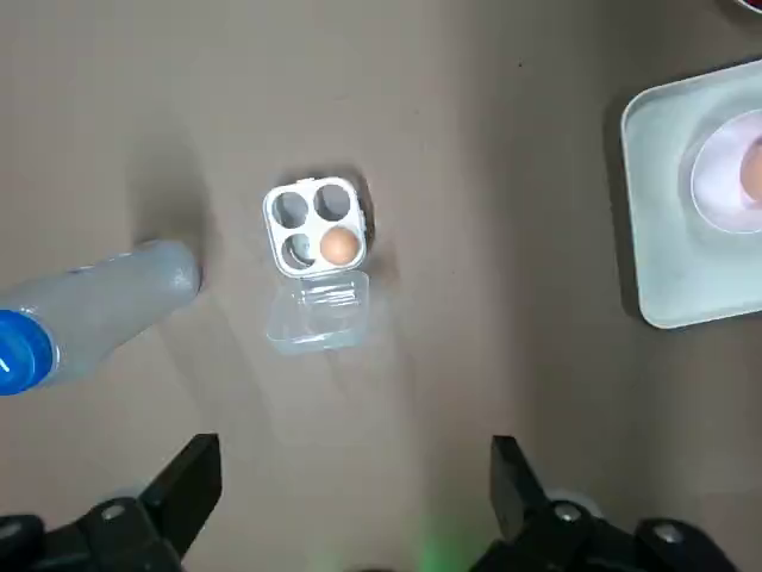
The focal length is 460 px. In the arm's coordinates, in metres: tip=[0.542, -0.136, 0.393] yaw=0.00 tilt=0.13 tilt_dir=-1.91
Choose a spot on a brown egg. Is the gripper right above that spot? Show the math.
Brown egg: pixel (339, 244)
Going straight down, the gripper lands at: (396, 251)
Error right in the image ≈ -0.057 m
Error up in the image ≈ 0.016 m
Image right, in the arm's axes = (cos(yaw), sin(yaw)) = (cos(0.00), sin(0.00)) = (1.000, 0.000)
Image up, in the arm's axes = (-sin(yaw), cos(yaw)) = (0.000, 1.000)
Move = error right × image right + error up × image up = -0.057 × (1.000, 0.000) + 0.016 × (0.000, 1.000) = (-0.057, 0.016) m
Target = tip + move = (0.542, -0.136) + (-0.057, 0.016) = (0.485, -0.120) m
Distance to move = √((-0.057)² + 0.016²) = 0.059 m
Lined up (within 0.02 m)? 0.059 ≥ 0.02, so no
